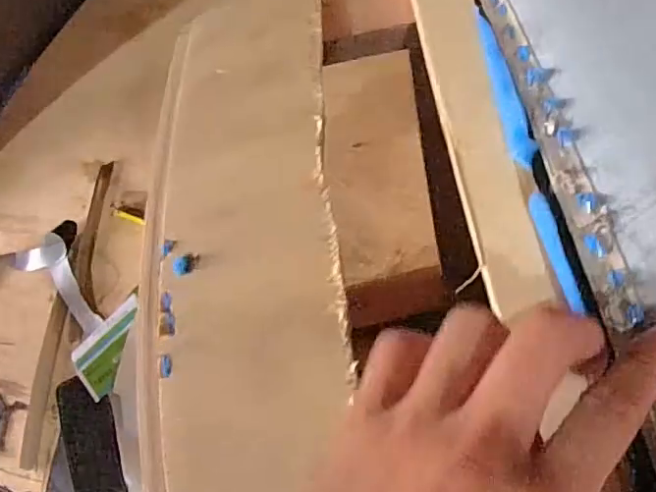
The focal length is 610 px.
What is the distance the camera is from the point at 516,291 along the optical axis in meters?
0.219

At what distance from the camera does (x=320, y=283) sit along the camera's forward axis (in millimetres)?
241

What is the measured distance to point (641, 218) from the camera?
21.3cm

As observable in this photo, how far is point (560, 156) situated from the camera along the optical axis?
0.242 meters

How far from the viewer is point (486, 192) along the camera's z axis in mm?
249

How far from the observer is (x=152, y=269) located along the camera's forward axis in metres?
0.271
